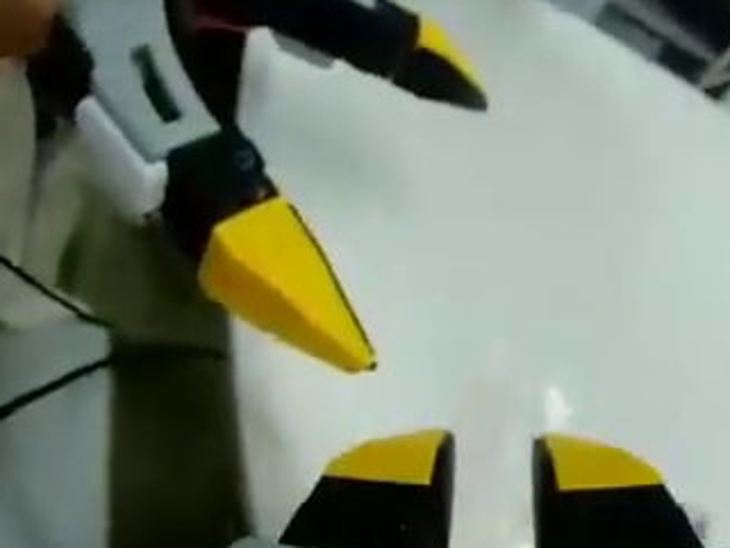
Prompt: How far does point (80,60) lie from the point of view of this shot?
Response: 0.090 m

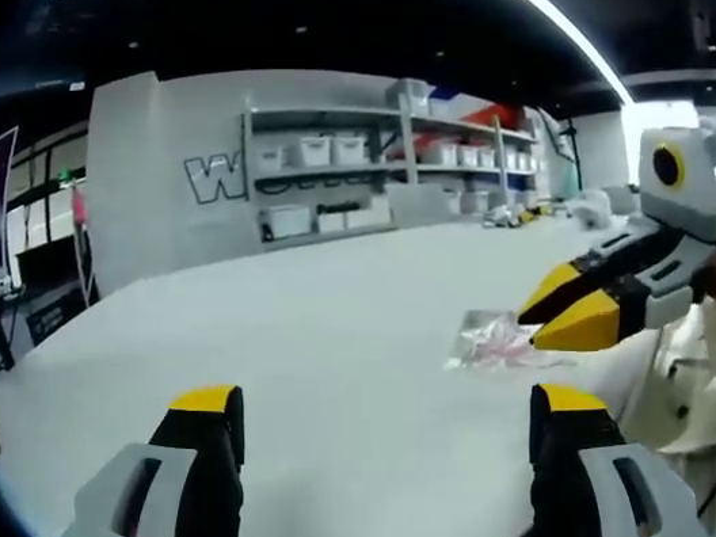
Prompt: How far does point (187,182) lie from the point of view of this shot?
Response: 2.302 m

